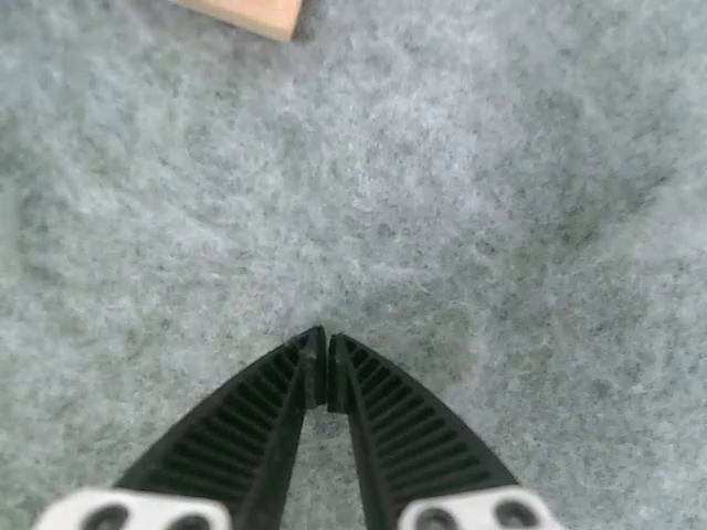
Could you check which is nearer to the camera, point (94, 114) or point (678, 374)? point (94, 114)
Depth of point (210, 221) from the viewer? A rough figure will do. 129 millimeters
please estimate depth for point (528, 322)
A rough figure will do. 140 millimeters
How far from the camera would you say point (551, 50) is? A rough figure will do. 132 millimeters
